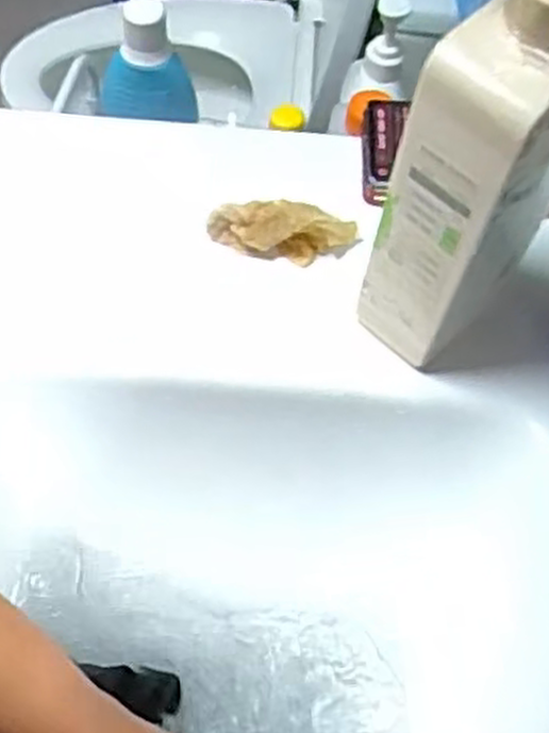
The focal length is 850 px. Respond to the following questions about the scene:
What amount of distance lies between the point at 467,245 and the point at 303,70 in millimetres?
1000

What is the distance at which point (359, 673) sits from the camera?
517 mm

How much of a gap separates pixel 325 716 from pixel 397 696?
0.046m

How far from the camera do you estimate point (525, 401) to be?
50.7 centimetres

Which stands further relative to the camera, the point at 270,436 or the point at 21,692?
the point at 270,436

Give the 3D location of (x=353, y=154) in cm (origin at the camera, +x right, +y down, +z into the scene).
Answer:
(5.4, -14.5, 60.1)

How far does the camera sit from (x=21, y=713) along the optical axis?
33.4 centimetres

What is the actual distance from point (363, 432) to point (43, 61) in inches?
39.33

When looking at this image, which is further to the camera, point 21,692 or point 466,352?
point 466,352

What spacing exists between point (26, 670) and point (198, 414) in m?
0.211

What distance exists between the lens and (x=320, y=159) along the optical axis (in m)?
0.598

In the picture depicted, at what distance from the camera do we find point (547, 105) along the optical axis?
1.149ft

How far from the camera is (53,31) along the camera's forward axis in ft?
4.180

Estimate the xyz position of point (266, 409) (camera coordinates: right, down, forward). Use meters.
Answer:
(-0.005, 0.026, 0.516)

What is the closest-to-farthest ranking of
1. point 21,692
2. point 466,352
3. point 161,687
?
point 21,692
point 161,687
point 466,352

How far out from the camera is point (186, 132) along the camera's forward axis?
59.1cm

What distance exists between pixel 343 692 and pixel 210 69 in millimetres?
1081

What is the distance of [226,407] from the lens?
515 mm

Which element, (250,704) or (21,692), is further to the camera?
(250,704)

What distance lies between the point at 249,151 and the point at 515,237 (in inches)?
7.70

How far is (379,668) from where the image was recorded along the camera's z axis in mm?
517

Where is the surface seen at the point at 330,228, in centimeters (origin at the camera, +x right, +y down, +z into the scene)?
(3.4, -8.5, 53.5)

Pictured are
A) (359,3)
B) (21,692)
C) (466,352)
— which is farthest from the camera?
(359,3)
